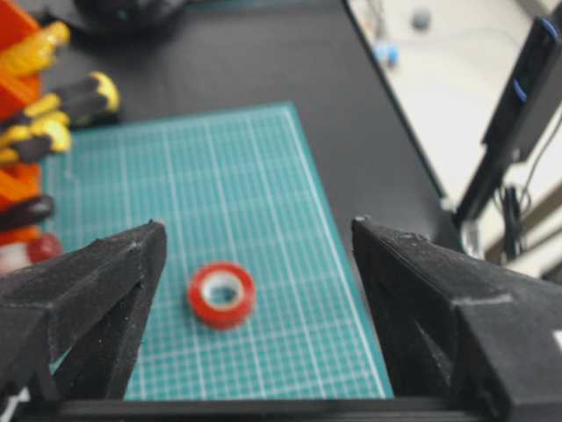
Find the depth of point <270, 187>. Answer in a sentence. -> From the viewpoint of this photo, point <270, 187> is 61.3 cm away.
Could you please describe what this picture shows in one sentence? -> A red ring-shaped object with a pale centre lies on a green gridded mat on a dark table, with yellow-and-black handled tools in an orange holder to the left and dark gripper fingers in the foreground.
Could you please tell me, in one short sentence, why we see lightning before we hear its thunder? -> Light travels much faster than sound.
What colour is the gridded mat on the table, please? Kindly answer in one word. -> Green
